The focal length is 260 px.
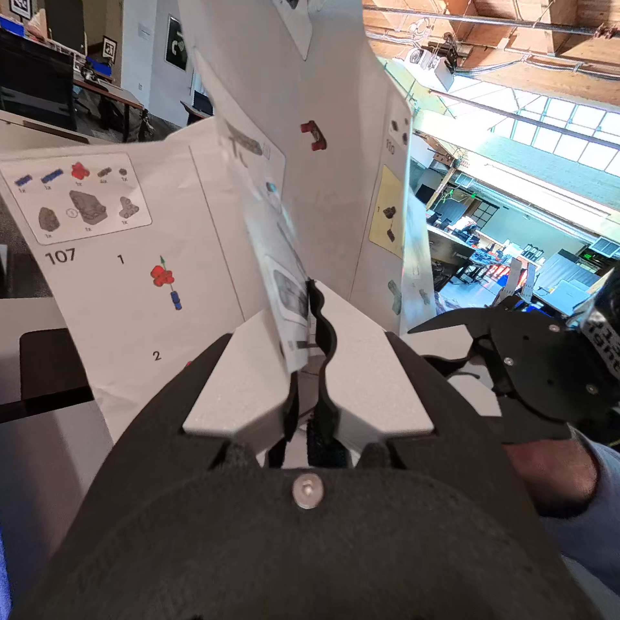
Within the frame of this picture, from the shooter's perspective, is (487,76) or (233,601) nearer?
(233,601)

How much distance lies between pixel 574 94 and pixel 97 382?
16.373 ft

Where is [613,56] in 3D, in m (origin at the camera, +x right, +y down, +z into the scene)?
(3.234, -2.700, 2.776)

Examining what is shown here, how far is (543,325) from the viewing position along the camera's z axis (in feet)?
0.581

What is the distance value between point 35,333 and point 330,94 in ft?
1.326

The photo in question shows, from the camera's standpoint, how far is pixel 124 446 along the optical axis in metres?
0.060

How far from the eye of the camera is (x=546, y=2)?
8.212ft

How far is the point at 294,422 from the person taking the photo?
7.9cm

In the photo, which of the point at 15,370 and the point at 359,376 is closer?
the point at 359,376

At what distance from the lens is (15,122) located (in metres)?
1.293

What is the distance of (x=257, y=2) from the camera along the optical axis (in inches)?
4.03

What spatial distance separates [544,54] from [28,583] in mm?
5270

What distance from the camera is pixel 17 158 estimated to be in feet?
0.382

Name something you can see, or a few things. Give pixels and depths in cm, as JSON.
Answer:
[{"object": "Lego instruction booklet", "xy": [140, 302], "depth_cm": 14.1}]

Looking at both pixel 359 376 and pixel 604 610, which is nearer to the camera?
pixel 359 376

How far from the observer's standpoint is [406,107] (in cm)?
19.4

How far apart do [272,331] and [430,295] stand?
1.223 ft

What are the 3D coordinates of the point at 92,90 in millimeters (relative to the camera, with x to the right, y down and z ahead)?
(-2087, -2111, 2499)
